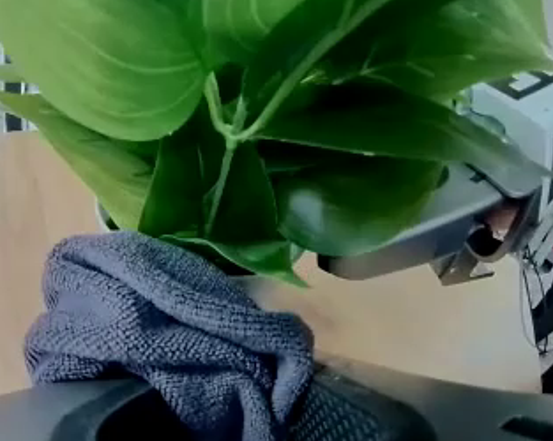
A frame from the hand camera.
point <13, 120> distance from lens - 40.1 centimetres
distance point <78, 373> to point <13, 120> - 67.6 centimetres
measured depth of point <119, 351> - 6.3 centimetres
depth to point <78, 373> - 6.1 centimetres
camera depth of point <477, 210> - 11.2 centimetres
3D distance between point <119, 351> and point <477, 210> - 15.3 centimetres
